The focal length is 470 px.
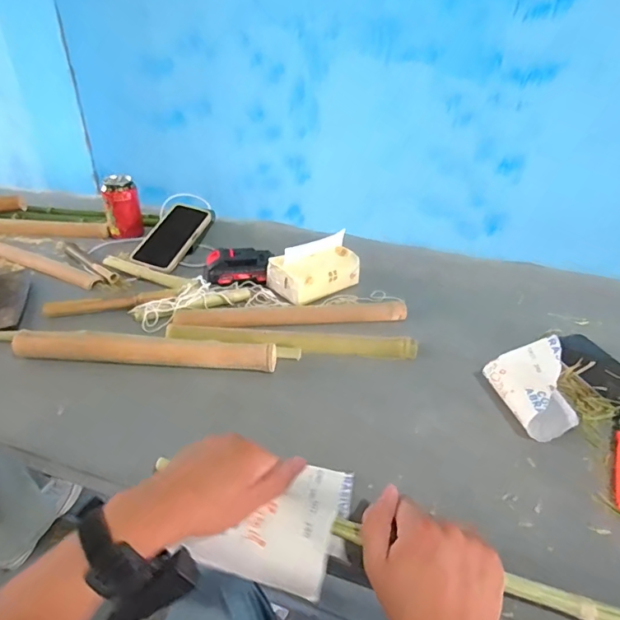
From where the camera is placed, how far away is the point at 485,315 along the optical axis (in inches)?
29.01

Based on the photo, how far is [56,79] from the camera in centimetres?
147.2

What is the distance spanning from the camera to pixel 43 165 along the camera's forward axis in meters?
1.574

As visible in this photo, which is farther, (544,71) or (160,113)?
(160,113)

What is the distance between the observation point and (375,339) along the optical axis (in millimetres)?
645

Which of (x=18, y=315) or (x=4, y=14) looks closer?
(x=18, y=315)

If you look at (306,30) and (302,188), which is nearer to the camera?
(306,30)

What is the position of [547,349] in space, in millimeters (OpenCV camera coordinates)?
(276, 46, 540)

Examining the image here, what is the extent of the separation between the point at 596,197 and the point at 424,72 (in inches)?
21.31

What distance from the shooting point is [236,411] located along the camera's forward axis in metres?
0.544

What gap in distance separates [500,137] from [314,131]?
504 mm

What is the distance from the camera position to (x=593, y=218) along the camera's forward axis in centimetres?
122.1

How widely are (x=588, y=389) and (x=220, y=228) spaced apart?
718 mm

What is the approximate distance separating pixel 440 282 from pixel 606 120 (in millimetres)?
694

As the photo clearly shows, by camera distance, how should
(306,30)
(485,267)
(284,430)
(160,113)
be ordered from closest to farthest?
1. (284,430)
2. (485,267)
3. (306,30)
4. (160,113)

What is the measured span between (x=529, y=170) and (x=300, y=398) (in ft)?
3.257

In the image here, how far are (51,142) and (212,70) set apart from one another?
625 millimetres

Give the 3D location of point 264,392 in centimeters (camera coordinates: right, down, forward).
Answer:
(-5.5, 10.0, 56.6)

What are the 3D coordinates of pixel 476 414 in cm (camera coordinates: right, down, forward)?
(19.2, 12.1, 53.6)

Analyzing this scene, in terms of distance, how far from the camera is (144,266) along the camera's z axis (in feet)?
2.605

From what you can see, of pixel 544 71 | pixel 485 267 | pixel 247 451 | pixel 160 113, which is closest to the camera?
pixel 247 451

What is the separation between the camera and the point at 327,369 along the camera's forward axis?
0.603 m

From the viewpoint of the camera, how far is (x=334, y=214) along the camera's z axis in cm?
144.5
